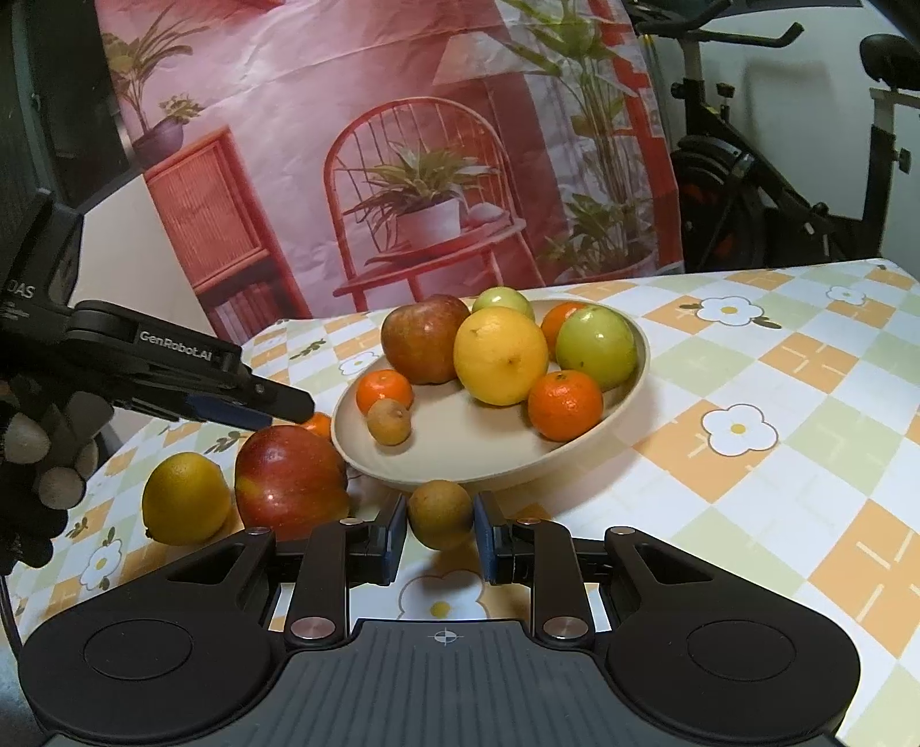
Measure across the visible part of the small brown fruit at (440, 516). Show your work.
Actual size ≈ 2.3 cm
Edge pixels: (440, 480), (440, 551)
Apparent size = 551 - 480 = 71 px
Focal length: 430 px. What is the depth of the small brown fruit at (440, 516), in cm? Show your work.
Distance = focal length · actual size / apparent size = 430 · 2.3 / 71 = 13.9 cm
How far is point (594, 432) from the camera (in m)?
0.174
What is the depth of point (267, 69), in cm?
62.3
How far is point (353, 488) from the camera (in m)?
0.243
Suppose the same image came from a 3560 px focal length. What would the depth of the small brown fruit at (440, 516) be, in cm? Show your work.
Distance = focal length · actual size / apparent size = 3560 · 2.3 / 71 = 115.3 cm
